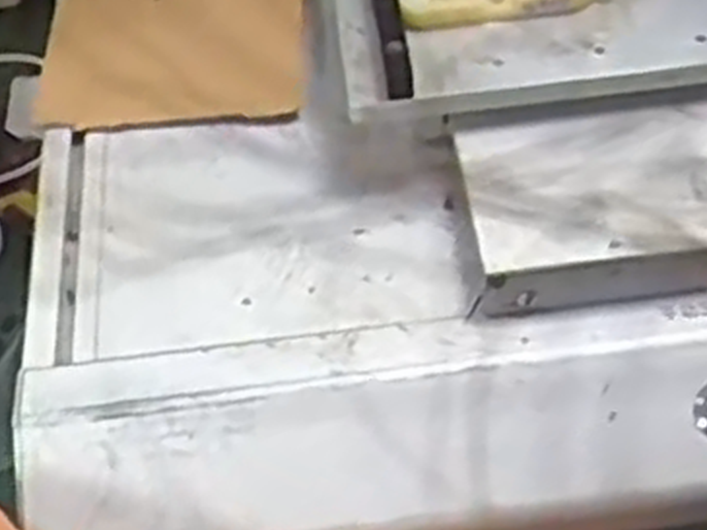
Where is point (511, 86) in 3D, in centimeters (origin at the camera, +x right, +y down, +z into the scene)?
(5.9, -6.6, 44.5)

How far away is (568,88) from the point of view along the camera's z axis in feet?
1.460

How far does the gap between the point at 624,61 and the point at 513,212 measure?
0.247 feet

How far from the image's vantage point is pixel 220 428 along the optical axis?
0.415 m

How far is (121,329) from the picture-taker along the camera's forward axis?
0.434 m

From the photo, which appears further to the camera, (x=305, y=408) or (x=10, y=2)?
(x=10, y=2)

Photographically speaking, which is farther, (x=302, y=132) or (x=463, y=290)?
(x=302, y=132)

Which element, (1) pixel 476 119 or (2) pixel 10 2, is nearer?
(1) pixel 476 119

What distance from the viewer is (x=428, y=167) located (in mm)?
477

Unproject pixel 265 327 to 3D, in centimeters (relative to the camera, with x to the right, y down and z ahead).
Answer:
(-3.2, 2.2, 43.4)

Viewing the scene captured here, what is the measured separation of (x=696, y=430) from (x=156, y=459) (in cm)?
18.5

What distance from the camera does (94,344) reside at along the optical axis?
433 mm

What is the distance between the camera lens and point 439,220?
0.459 metres

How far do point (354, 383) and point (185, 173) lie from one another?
0.412ft

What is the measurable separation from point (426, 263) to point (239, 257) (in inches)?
2.77

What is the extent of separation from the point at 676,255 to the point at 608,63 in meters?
0.080

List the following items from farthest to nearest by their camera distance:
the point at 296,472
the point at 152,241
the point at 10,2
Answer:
the point at 10,2 > the point at 152,241 > the point at 296,472

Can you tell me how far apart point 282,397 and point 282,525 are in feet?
0.141

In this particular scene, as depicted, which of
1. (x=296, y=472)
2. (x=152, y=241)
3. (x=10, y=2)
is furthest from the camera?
(x=10, y=2)

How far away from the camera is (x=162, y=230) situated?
467 mm

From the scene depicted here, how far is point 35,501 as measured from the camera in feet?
1.356

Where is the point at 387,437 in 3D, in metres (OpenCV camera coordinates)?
(0.012, 0.059, 0.413)

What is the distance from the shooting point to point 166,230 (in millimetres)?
467
